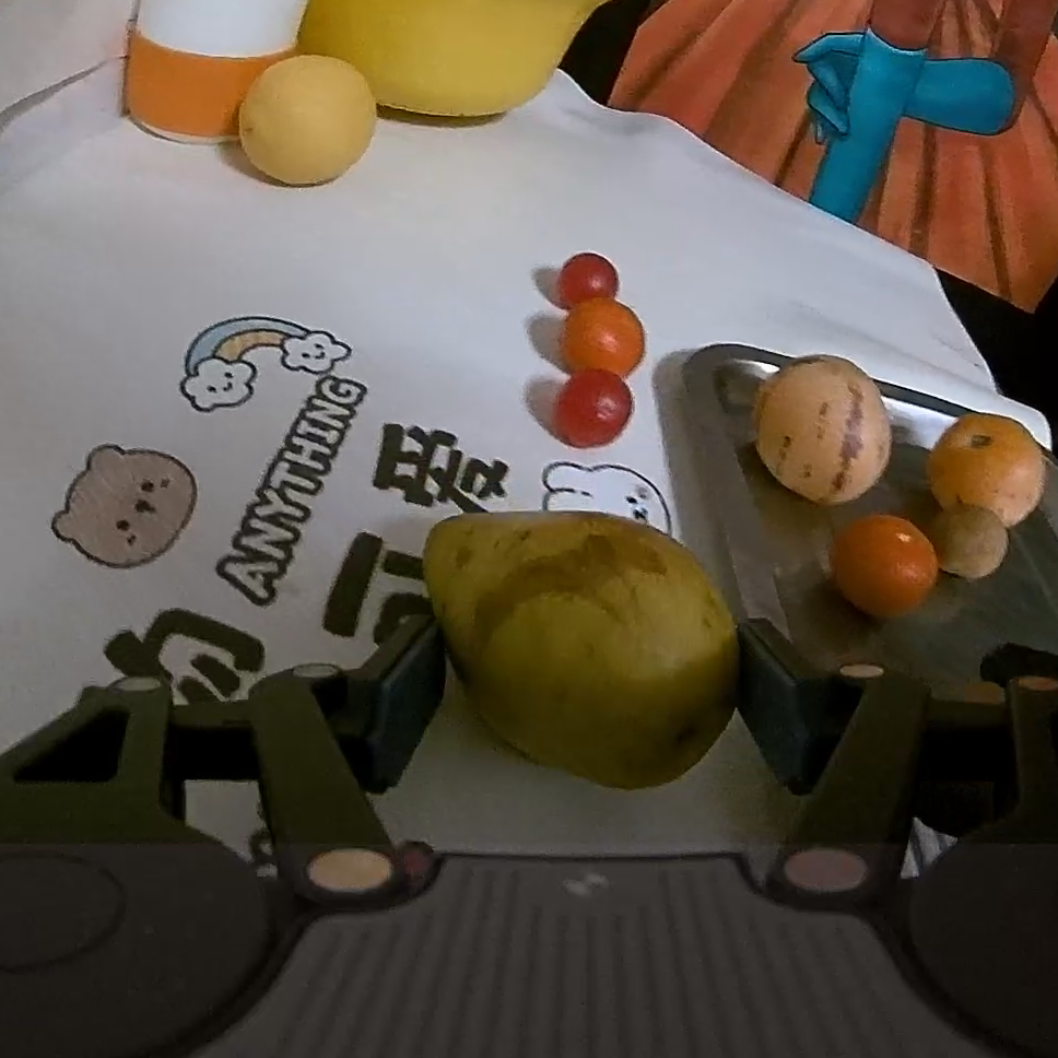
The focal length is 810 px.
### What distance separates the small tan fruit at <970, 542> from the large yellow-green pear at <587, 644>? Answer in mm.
183 mm

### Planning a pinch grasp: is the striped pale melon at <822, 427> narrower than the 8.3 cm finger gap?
yes

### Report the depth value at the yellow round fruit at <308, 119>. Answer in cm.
29.2 cm

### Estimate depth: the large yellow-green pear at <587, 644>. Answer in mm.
128 mm

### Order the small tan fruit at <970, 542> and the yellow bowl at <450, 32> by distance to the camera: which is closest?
the small tan fruit

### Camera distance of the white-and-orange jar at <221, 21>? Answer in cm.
28.0 cm

